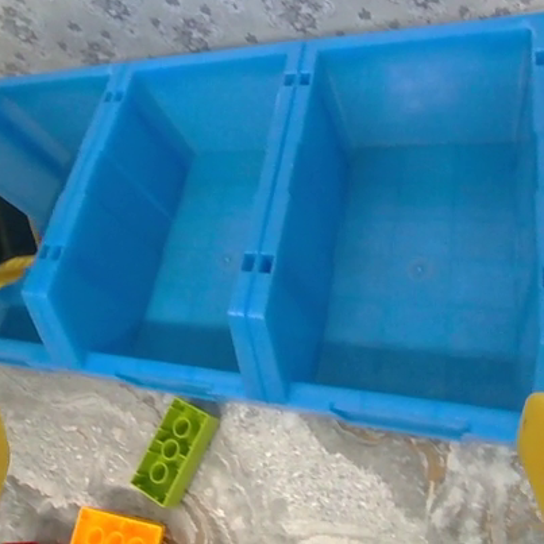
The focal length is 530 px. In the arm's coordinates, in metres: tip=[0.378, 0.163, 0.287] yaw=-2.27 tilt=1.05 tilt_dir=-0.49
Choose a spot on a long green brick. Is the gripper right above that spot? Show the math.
Long green brick: pixel (181, 440)
Going straight down, the gripper lands at: (420, 517)
Gap right in the image ≈ -0.151 m
Gap up in the image ≈ 0.052 m
Image right, in the arm's axes = (cos(yaw), sin(yaw)) = (cos(-2.27), sin(-2.27)) = (-0.644, -0.765)
Image up, in the arm's axes = (-sin(yaw), cos(yaw)) = (0.765, -0.644)
Move = gap right * image right + gap up * image up = -0.151 * (-0.644, -0.765) + 0.052 * (0.765, -0.644) = (0.137, 0.082) m
New position = tip + move = (0.378, 0.163) + (0.137, 0.082) = (0.515, 0.245) m
Length of the move = sqrt(0.137^2 + 0.082^2) = 0.160 m
Lined up (within 0.02 m)? 0.160 >= 0.02, so no
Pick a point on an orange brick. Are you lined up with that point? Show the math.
Orange brick: pixel (100, 529)
Going straight down, the gripper lands at: (420, 517)
Gap right in the image ≈ -0.205 m
Gap up in the image ≈ -0.001 m
Image right, in the arm's axes = (cos(yaw), sin(yaw)) = (cos(-2.27), sin(-2.27)) = (-0.644, -0.765)
Image up, in the arm's axes = (-sin(yaw), cos(yaw)) = (0.765, -0.644)
Move = gap right * image right + gap up * image up = -0.205 * (-0.644, -0.765) + (-0.001) * (0.765, -0.644) = (0.131, 0.157) m
New position = tip + move = (0.378, 0.163) + (0.131, 0.157) = (0.509, 0.320) m
Length of the move = sqrt(0.131^2 + 0.157^2) = 0.204 m
Lined up (within 0.02 m)? 0.204 >= 0.02, so no
